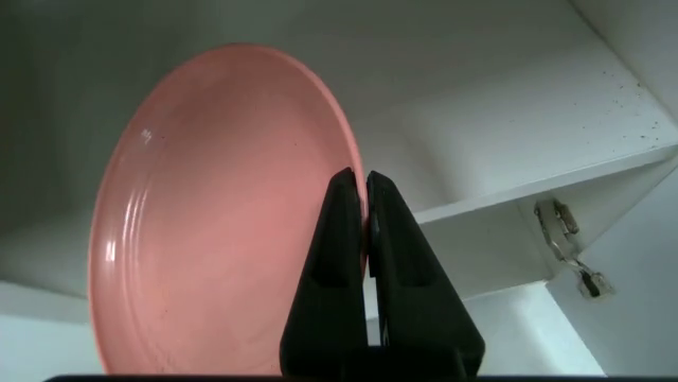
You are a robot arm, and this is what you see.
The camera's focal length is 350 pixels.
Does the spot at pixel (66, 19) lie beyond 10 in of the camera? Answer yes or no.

Yes

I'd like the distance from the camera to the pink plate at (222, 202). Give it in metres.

Maybe 0.176 m.

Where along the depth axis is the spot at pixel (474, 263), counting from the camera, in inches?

The depth is 17.5 in.

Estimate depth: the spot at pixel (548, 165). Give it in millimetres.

I'd estimate 191 mm.

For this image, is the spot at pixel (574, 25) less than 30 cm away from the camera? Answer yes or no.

Yes

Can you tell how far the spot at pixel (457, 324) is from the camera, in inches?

Close to 2.8 in.

